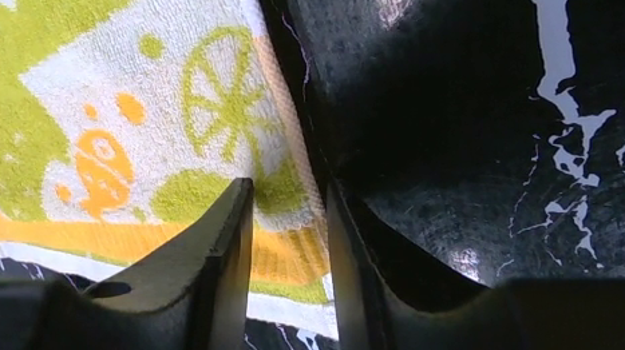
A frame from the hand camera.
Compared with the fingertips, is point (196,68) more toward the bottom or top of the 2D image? Top
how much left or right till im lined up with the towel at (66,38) Left by 7.2 cm
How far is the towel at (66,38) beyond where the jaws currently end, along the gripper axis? 4.9 cm
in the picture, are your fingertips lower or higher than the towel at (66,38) Lower
